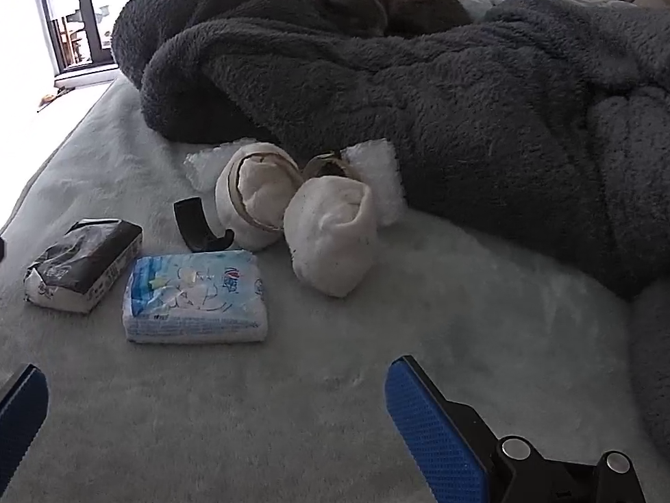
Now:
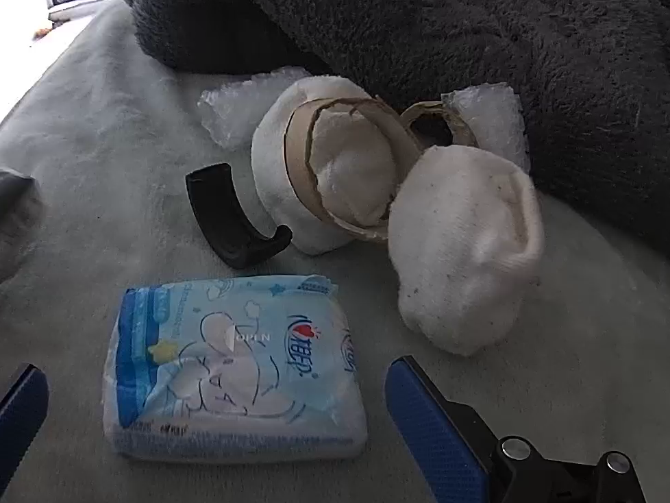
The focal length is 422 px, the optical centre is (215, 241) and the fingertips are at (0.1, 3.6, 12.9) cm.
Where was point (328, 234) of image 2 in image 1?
[258, 235]
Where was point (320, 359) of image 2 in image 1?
[241, 286]
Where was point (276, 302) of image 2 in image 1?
[219, 261]
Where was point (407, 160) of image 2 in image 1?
[297, 186]
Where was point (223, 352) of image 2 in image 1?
[189, 282]
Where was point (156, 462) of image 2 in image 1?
[150, 342]
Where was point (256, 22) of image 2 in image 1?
[225, 106]
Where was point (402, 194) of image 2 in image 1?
[291, 204]
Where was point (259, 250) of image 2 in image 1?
[215, 242]
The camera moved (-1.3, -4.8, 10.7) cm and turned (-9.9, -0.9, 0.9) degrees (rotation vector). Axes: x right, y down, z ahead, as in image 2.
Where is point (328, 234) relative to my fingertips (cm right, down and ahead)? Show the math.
Same point in image 1: (258, 235)
Lens distortion: small
Without the rotation = (258, 235) rotated by (9.9, 0.9, -0.9) degrees = (265, 160)
Parallax in y = 160 − 234 = -74 px
Pixels from centre = 160 − 241 = -81 px
Depth = (focal length × move down − pixels from centre × move ahead) / parallax = (422 × (-4.8) − (-81) × 10.7) / (-74) = (-2025.6 − (-866.7)) / (-74) = -1158.9 / (-74) = 15.7 cm
Right of the camera = (x − centre x) × depth / focal length = (328 − 215) × 15.7 / 422 = 4.2 cm
Down from the camera = (y − centre y) × depth / focal length = (234 − 241) × 15.7 / 422 = -0.3 cm
Offset = (right, down, depth) − fingertips = (4.2, -0.3, 15.7) − (0.1, 3.6, 12.9) = (4.1, -3.9, 2.8) cm
Is that point where the fingertips would close? no
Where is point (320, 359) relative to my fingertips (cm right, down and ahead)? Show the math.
Same point in image 1: (241, 286)
Lens distortion: small
Without the rotation = (241, 286) rotated by (9.9, 0.9, -0.9) degrees = (248, 212)
Parallax in y = 212 − 359 = -147 px
Pixels from centre = 212 − 241 = -29 px
Depth = (focal length × move down − pixels from centre × move ahead) / parallax = (422 × (-4.8) − (-29) × 10.7) / (-147) = (-2025.6 − (-310.3)) / (-147) = -1715.3 / (-147) = 11.7 cm
Right of the camera ≈ 3.0 cm
Down from the camera ≈ 3.4 cm
Offset = (right, down, depth) − fingertips = (3.0, 3.4, 11.7) − (0.1, 3.6, 12.9) = (2.9, -0.2, -1.2) cm
Is that point where the fingertips would close? maybe
